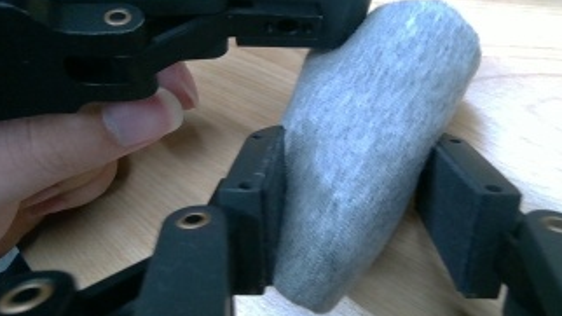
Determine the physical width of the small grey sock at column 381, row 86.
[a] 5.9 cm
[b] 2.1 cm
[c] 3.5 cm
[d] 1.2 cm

[c]

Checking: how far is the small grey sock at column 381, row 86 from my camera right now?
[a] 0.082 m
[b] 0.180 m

[a]

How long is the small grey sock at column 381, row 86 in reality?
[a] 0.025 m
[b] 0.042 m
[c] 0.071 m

[c]

